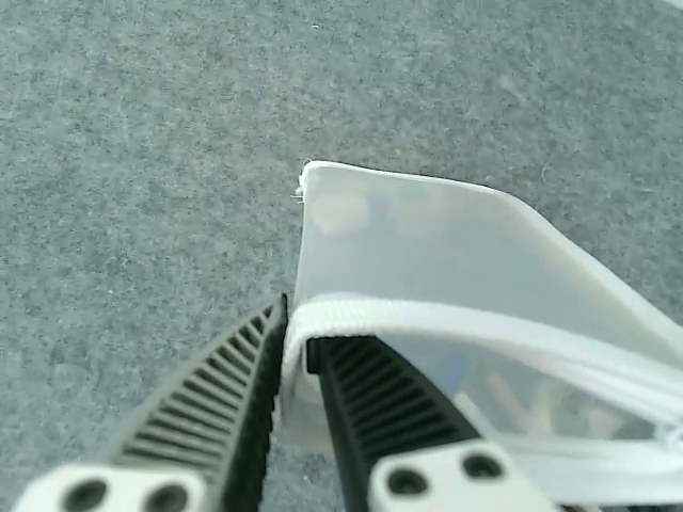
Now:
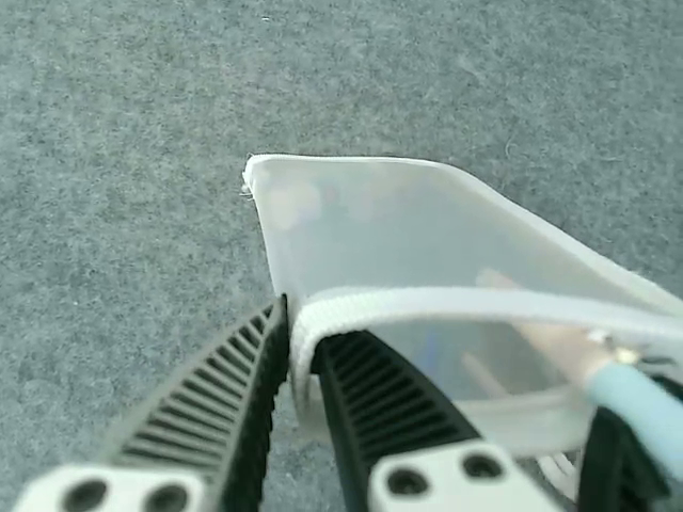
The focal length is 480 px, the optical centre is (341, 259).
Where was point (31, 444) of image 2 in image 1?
[57, 426]
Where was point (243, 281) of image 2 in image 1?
[275, 282]
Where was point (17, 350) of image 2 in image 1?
[51, 333]
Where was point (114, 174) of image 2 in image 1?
[157, 167]
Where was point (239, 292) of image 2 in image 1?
[270, 293]
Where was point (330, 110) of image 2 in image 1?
[371, 120]
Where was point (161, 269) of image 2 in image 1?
[196, 264]
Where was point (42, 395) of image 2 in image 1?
[71, 379]
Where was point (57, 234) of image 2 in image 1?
[97, 222]
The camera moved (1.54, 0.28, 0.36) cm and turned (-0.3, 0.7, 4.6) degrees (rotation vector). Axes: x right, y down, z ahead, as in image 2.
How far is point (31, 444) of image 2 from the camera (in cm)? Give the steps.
Match in image 1: (57, 426)
Lens distortion: small
Without the rotation = (57, 426) rotated by (0.3, -0.7, -4.6) degrees = (64, 447)
Disparity in x = 64 − 31 = 33 px
Pixels from centre = 64 − 341 = -277 px
Depth = (focal length × move right − pixels from centre × move ahead) / disparity = (480 × 1.54 − (-277) × 0.36) / 33 = (739.2 − (-99.72)) / 33 = 838.92 / 33 = 25.4 cm
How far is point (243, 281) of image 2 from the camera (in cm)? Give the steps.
Match in image 1: (275, 282)
Lens distortion: small
Without the rotation = (275, 282) rotated by (0.3, -0.7, -4.6) degrees = (271, 285)
Disparity in x = 271 − 243 = 28 px
Pixels from centre = 271 − 341 = -70 px
Depth = (focal length × move right − pixels from centre × move ahead) / disparity = (480 × 1.54 − (-70) × 0.36) / 28 = (739.2 − (-25.2)) / 28 = 764.4 / 28 = 27.3 cm
